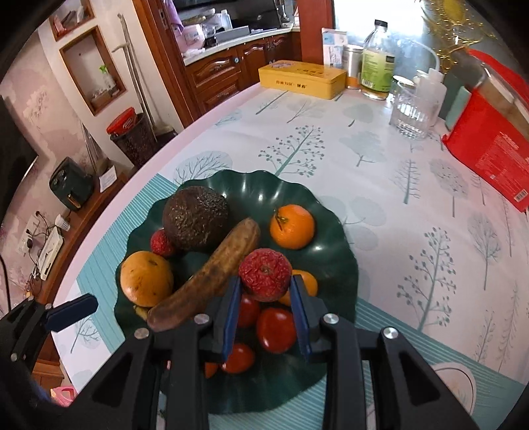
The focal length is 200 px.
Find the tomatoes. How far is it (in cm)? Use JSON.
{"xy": [276, 329], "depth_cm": 13.6}
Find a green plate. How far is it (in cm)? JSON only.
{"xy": [334, 264], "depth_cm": 16.6}
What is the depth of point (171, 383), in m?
0.043
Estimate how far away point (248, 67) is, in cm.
115.6
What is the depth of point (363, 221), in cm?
20.1
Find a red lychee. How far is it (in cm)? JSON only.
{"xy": [265, 275], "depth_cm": 11.1}
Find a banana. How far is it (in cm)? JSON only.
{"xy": [205, 281], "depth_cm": 14.9}
